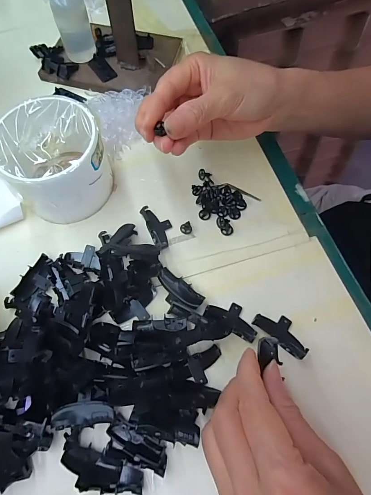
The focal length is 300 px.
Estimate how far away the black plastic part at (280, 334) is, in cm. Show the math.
Edges: (257, 314), (306, 355)
Physical size: about 4.9 cm
Size in the image = sqrt((306 - 257)^2 + (355 - 314)^2) = 64 px
Distance from the camera = focal length * physical size / size in the image = 300 * 4.9 / 64 = 23.0 cm
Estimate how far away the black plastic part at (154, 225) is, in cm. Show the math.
Edges: (146, 206), (165, 248)
Physical size: about 4.2 cm
Size in the image = sqrt((165 - 146)^2 + (248 - 206)^2) = 46 px
Distance from the camera = focal length * physical size / size in the image = 300 * 4.2 / 46 = 27.4 cm
